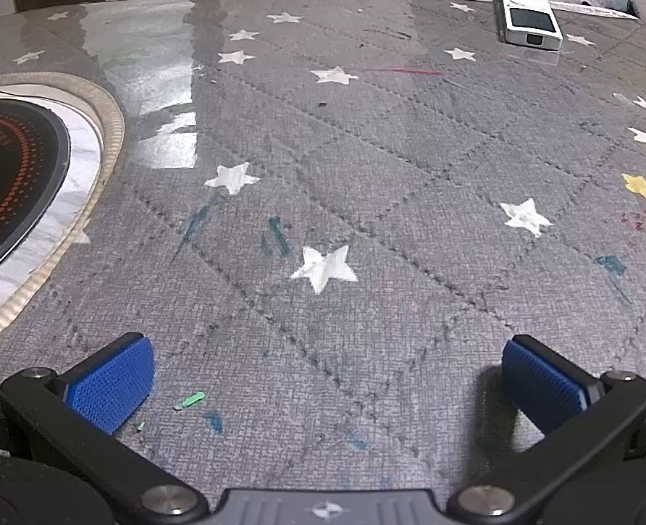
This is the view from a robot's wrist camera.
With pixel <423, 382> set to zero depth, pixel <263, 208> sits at 6.1 cm.
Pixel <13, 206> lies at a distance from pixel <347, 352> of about 17.4 cm.
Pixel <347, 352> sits 16.4 cm from the camera.
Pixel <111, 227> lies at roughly 20.7 cm from the camera.
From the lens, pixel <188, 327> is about 17.1 cm away.
